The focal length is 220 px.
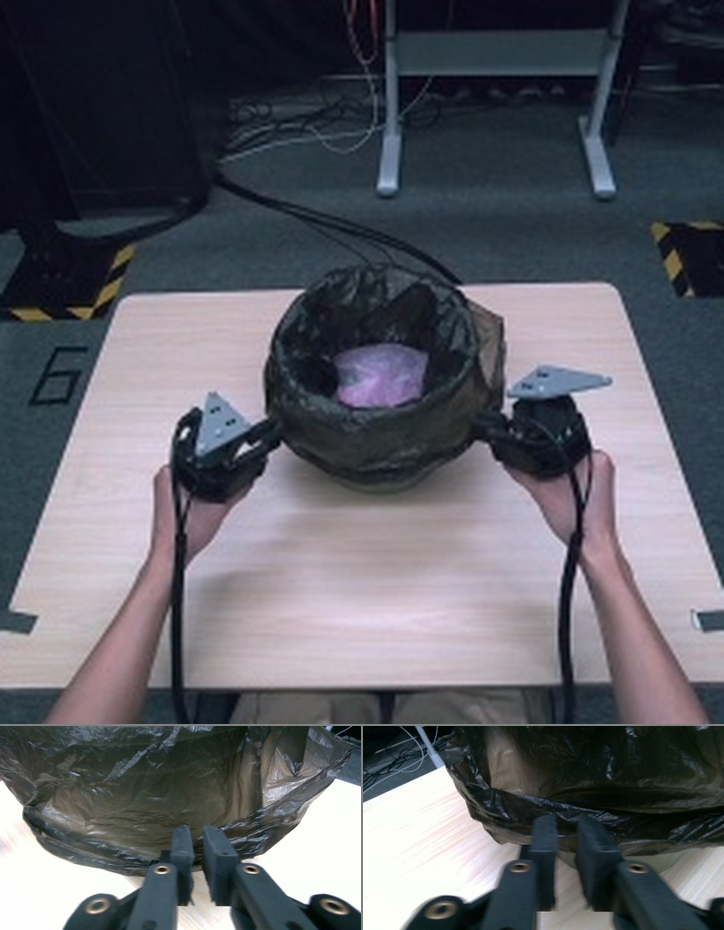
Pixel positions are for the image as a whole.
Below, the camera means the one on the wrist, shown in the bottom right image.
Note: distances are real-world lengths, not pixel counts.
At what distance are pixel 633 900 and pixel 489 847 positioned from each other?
0.695 ft

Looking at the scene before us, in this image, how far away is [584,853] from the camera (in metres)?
0.09

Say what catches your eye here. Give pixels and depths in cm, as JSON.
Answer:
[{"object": "folded hem", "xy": [500, 805], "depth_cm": 11.9}]

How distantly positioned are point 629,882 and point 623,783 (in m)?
0.06

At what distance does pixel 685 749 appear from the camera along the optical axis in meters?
0.10

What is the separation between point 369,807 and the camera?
0.34 metres

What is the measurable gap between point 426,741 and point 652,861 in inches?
77.01

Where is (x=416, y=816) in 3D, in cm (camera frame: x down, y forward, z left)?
(-1.6, 31.1, 17.9)

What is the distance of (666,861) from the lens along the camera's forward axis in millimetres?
198

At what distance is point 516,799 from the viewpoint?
0.12 m

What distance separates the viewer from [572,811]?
0.353 feet

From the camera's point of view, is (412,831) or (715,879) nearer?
(715,879)

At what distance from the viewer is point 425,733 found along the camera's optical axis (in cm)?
168.6

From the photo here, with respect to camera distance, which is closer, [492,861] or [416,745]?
[492,861]

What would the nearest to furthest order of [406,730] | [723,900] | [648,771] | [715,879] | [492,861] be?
[723,900] → [648,771] → [715,879] → [492,861] → [406,730]

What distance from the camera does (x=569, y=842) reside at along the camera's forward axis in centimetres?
11.6

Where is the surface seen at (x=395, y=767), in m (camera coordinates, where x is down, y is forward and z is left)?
(-0.502, 1.815, 1.224)

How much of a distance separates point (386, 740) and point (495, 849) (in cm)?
215.4
